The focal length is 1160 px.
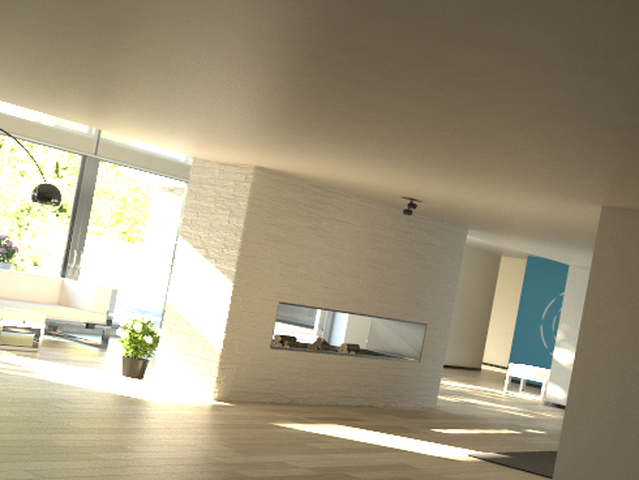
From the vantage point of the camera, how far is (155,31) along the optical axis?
4482 mm

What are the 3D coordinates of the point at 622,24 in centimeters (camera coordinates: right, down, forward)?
(83, -59, 321)

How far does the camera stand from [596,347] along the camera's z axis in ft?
25.4

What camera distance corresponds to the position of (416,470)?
766 centimetres

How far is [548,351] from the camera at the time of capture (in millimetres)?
19708

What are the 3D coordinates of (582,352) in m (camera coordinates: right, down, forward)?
(1.75, 0.76, 7.79)

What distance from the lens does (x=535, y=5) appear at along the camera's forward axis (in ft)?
10.4

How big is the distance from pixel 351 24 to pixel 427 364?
8676 mm

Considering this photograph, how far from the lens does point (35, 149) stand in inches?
503

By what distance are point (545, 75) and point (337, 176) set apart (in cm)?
516

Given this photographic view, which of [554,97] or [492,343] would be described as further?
[492,343]

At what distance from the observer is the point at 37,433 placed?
636 centimetres

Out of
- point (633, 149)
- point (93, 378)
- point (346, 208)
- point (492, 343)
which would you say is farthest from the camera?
point (492, 343)

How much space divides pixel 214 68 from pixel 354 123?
114 centimetres

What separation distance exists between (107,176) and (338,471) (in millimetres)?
7519

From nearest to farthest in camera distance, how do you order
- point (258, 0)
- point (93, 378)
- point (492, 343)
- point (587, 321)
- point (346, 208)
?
point (258, 0) < point (587, 321) < point (93, 378) < point (346, 208) < point (492, 343)

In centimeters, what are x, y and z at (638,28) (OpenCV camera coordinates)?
(87, -58, 322)

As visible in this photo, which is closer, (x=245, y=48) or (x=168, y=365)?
(x=245, y=48)

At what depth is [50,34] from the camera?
495cm

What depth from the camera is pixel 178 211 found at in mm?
14760

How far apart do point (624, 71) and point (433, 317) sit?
8475 mm

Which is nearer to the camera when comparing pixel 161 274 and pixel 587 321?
pixel 587 321

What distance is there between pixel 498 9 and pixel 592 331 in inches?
191
